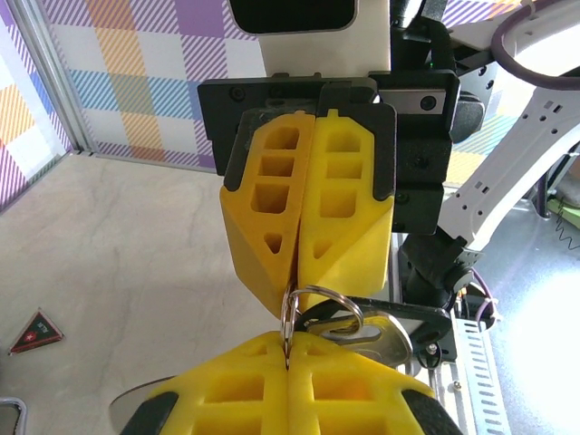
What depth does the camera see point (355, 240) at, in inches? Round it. It's 4 in away.
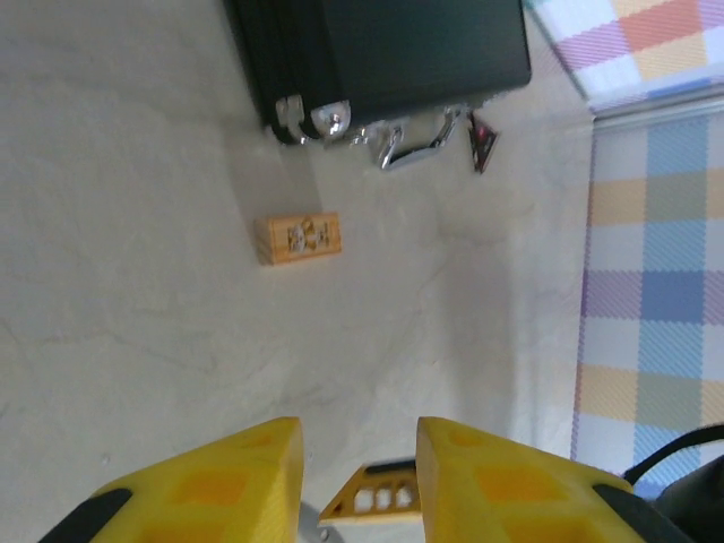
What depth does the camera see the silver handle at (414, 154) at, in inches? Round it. It's 15 in away.
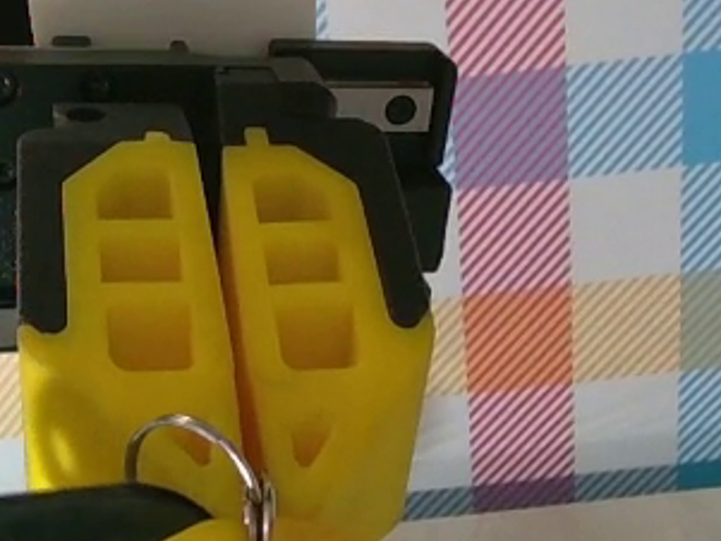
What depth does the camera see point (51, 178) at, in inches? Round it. It's 5 in away.
